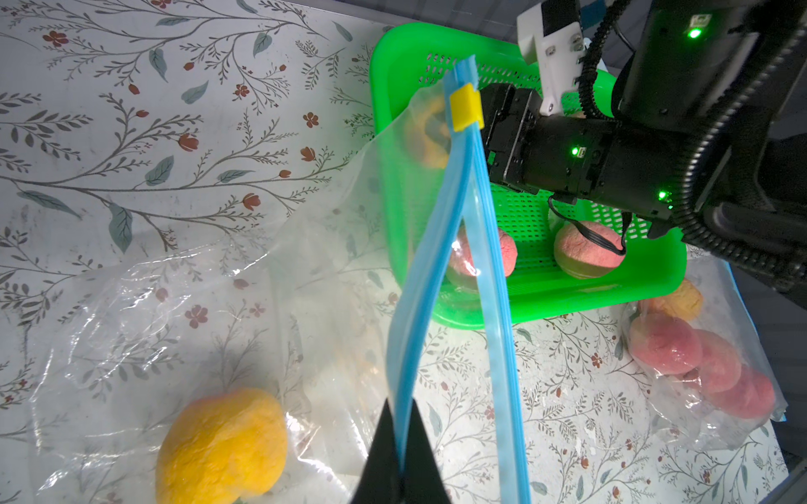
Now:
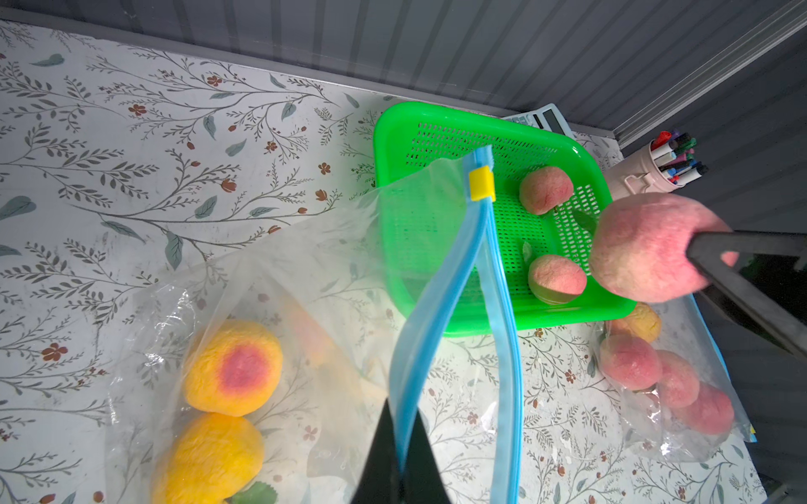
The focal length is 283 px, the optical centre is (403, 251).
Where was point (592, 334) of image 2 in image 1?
[622, 314]
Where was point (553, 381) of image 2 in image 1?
[578, 367]
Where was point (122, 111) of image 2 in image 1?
[34, 40]
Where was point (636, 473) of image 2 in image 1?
[661, 459]
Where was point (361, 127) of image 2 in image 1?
[355, 67]
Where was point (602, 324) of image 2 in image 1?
[636, 302]
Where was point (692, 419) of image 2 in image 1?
[729, 404]
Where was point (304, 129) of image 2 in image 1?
[283, 68]
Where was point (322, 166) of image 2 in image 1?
[307, 117]
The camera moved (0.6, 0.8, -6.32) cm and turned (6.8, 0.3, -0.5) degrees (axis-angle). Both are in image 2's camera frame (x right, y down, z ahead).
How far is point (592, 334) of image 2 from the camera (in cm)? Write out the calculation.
In image 1: (622, 314)
Lens distortion: small
Without the rotation = (622, 314) rotated by (-6.8, -0.3, 0.5) degrees = (626, 352)
Parallax in x = 626 - 592 = 34 px
Pixels from centre = 626 - 403 = 223 px
Depth = (focal length × move right - pixels from centre × move ahead) / parallax = (283 × 0.6 - 223 × (-6.32)) / 34 = (169.8 - (-1409.36)) / 34 = 1579.16 / 34 = 46.4 cm
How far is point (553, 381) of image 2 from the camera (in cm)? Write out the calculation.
In image 1: (578, 367)
Lens distortion: small
Without the rotation = (578, 367) rotated by (-6.8, -0.3, 0.5) degrees = (585, 410)
Parallax in x = 585 - 553 = 32 px
Pixels from centre = 585 - 403 = 182 px
Depth = (focal length × move right - pixels from centre × move ahead) / parallax = (283 × 0.6 - 182 × (-6.32)) / 32 = (169.8 - (-1150.24)) / 32 = 1320.04 / 32 = 41.3 cm
